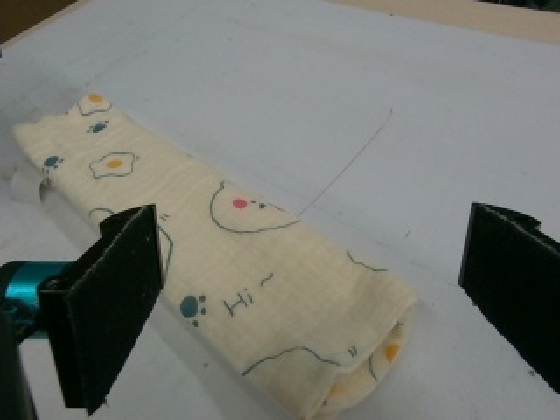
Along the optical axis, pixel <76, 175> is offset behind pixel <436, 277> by 55mm.
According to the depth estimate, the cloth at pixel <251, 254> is 184mm from the camera.
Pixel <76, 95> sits 355mm from the camera.
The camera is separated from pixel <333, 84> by 288mm.
